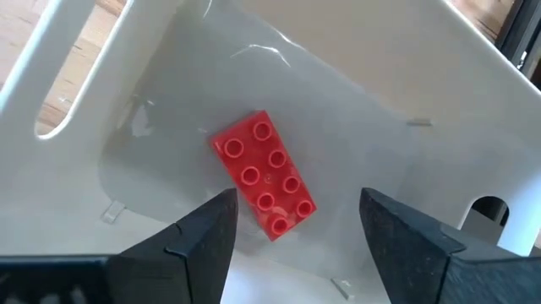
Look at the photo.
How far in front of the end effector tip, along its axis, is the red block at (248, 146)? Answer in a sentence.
In the pointing direction, the distance still to close between the jaws and the red block is 40 mm.

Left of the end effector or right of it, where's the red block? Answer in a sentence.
Relative to the end effector, the red block falls on the left.

